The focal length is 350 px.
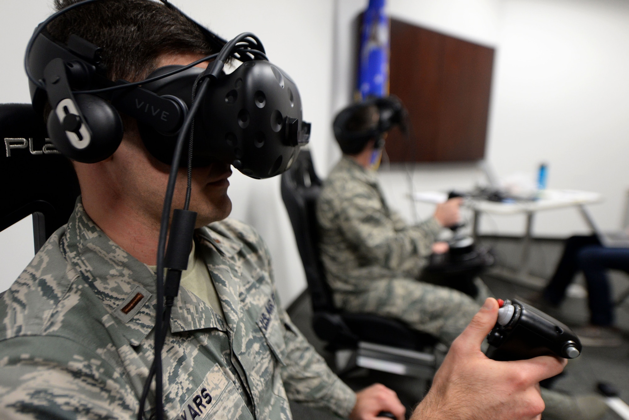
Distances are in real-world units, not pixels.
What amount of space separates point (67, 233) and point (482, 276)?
9.19 ft

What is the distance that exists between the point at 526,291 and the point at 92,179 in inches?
105

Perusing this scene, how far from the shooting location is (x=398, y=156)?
2.87m

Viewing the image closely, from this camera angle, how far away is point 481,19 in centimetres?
323

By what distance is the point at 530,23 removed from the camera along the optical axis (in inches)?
132

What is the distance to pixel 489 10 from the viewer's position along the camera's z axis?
3.27m

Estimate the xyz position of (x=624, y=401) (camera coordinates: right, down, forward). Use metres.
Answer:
(1.23, 0.76, 1.39)

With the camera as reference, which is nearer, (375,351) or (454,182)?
(375,351)

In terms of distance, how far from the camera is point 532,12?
3.32 m

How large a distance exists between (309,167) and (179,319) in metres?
1.07

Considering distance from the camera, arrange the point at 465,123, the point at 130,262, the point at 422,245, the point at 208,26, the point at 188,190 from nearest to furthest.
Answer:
the point at 188,190 < the point at 130,262 < the point at 208,26 < the point at 422,245 < the point at 465,123

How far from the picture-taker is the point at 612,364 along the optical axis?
1.63m

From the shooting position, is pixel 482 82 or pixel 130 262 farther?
pixel 482 82

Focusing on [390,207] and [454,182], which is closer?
[390,207]

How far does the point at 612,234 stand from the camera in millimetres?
1948

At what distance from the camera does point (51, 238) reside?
1.55 feet

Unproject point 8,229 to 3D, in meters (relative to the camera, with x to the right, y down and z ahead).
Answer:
(-0.51, 0.03, 0.58)

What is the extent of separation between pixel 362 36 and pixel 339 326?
2037 mm

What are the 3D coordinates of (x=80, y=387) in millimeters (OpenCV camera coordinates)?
(-245, 185, 366)

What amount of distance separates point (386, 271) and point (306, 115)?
3.04 ft

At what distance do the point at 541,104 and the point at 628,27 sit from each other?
3.34 ft

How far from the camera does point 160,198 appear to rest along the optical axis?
47 cm

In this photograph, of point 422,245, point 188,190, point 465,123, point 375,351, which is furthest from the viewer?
point 465,123
